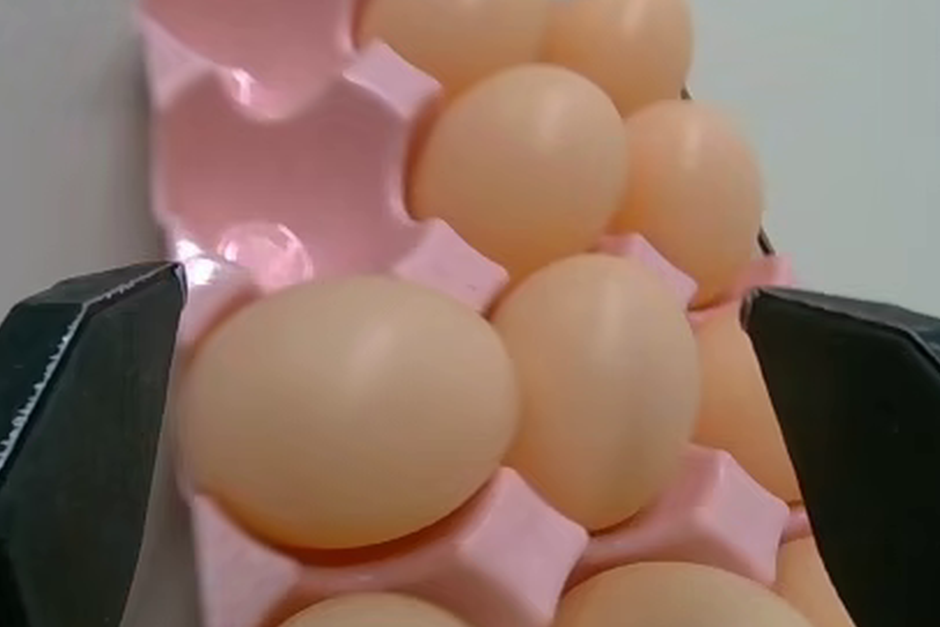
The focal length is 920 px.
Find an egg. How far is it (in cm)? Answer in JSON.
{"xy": [593, 329], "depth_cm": 13.9}
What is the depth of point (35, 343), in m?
0.070
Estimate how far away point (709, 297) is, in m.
0.185
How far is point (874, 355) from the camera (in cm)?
7.7
